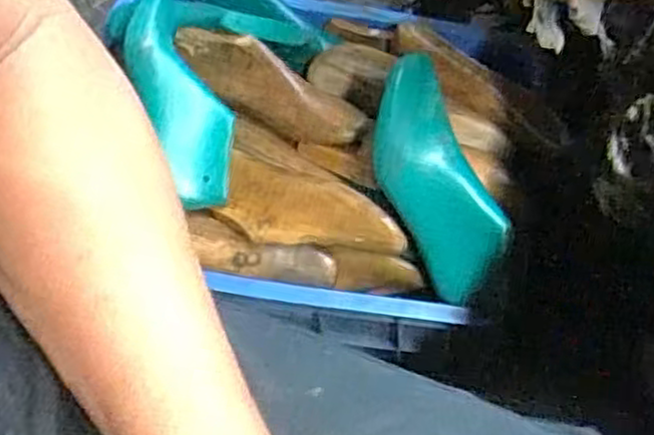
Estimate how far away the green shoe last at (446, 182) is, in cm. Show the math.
Opposite edges: (385, 79), (484, 282)
Actual span ~ 20.6 cm
Span in the image = sqrt((484 - 385)**2 + (282 - 79)**2) = 226 px
Focal length ~ 730 px
Depth = focal length * actual span / span in the image = 730 * 20.6 / 226 = 66.5 cm
